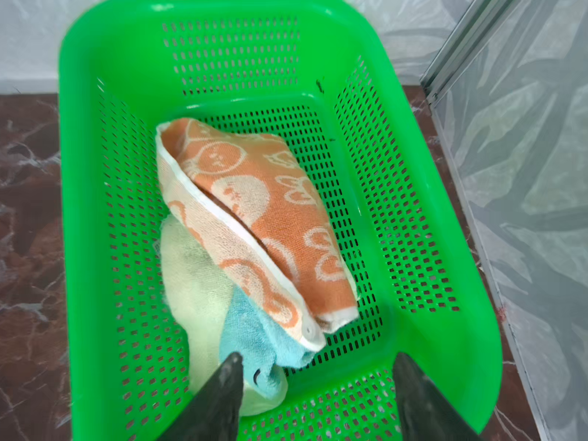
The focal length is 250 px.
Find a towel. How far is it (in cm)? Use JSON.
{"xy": [240, 192], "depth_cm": 18.4}
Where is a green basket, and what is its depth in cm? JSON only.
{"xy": [284, 68], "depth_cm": 28.9}
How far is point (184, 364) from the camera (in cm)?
20.1
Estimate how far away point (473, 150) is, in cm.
36.8
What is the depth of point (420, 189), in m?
0.21
